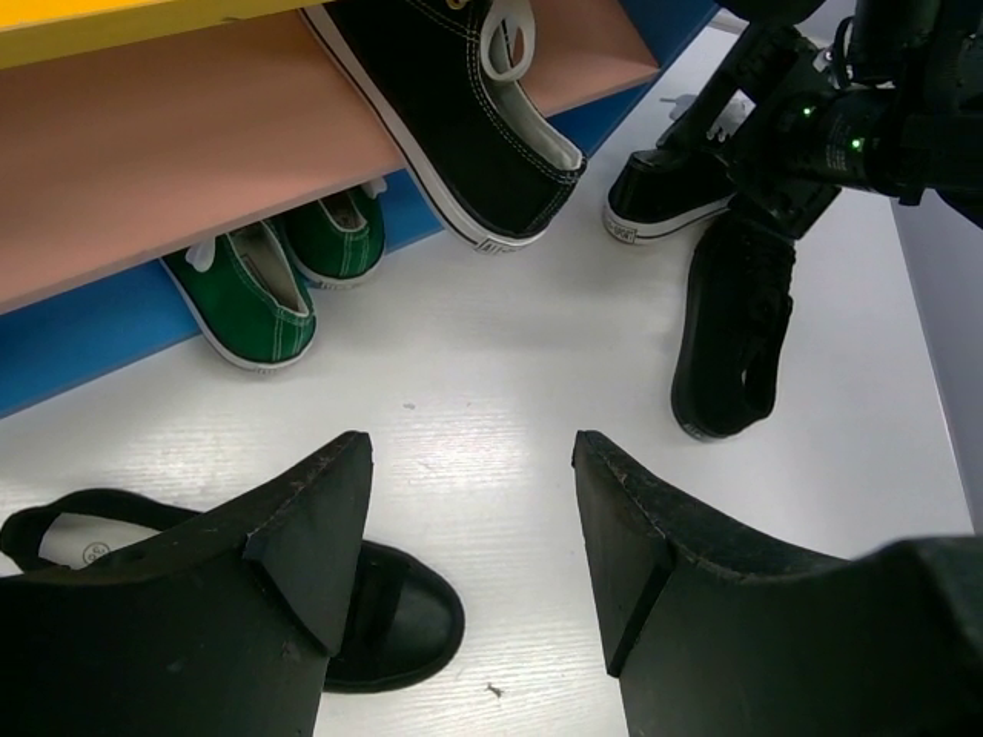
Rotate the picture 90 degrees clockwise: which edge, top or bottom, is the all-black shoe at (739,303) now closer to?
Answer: Bottom
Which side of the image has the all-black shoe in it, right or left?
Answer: Right
